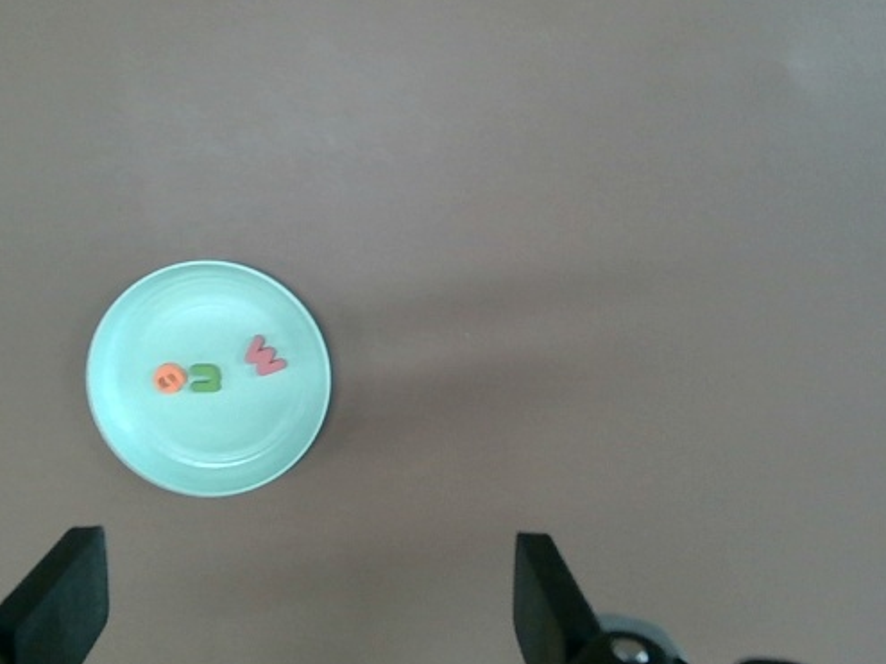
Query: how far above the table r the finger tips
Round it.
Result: About 42cm.
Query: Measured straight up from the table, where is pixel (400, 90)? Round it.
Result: About 0cm.
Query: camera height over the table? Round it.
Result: About 58cm.
